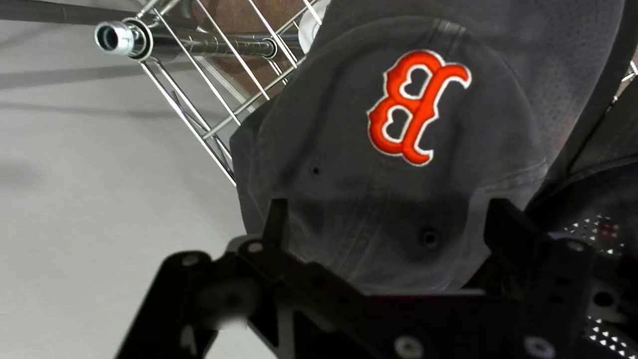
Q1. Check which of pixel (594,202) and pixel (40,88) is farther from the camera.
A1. pixel (40,88)

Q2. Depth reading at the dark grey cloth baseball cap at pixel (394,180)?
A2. 186 millimeters from the camera.

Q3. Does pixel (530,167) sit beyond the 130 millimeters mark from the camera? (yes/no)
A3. yes

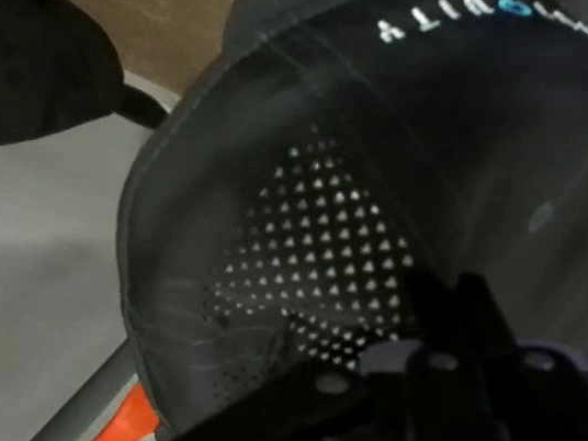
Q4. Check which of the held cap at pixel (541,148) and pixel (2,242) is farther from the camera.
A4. pixel (2,242)

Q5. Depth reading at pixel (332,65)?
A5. 179 millimeters from the camera.

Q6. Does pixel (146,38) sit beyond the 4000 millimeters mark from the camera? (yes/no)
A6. no

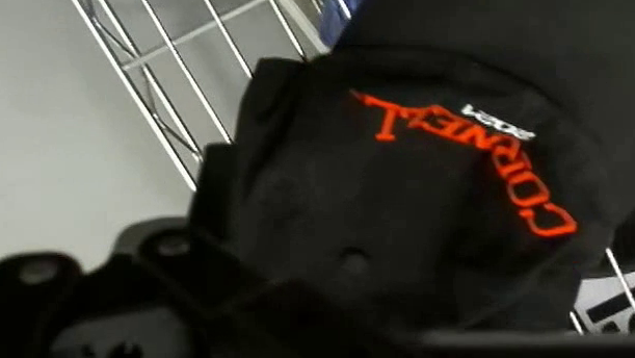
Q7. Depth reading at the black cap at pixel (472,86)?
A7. 297 millimeters from the camera.

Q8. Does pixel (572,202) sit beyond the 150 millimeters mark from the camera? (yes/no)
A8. yes

